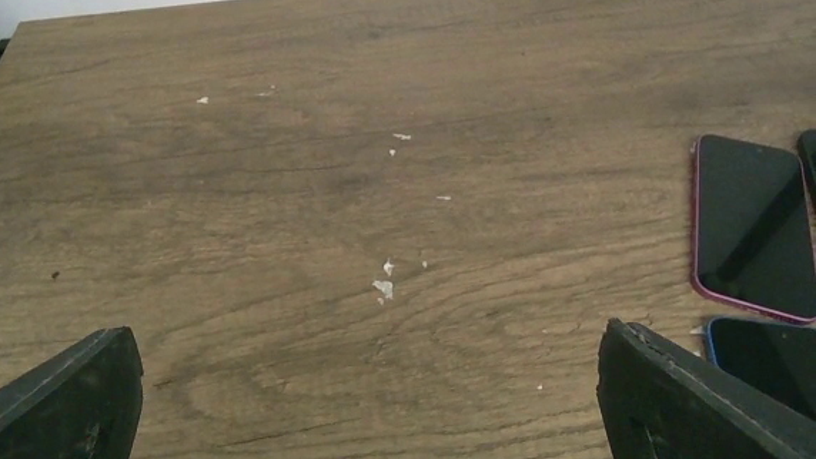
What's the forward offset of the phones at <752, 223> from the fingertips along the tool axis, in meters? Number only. 0.255
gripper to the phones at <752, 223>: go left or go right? right
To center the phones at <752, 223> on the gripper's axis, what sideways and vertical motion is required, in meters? right by 0.266 / down by 0.131
